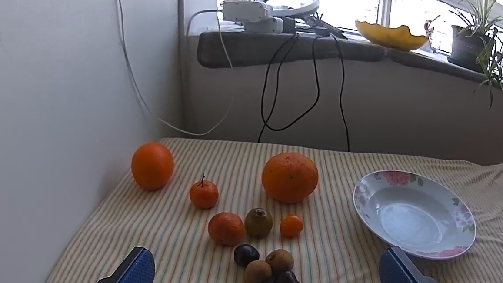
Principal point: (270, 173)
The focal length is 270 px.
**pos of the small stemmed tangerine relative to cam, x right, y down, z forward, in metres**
(-0.079, 0.029, 0.330)

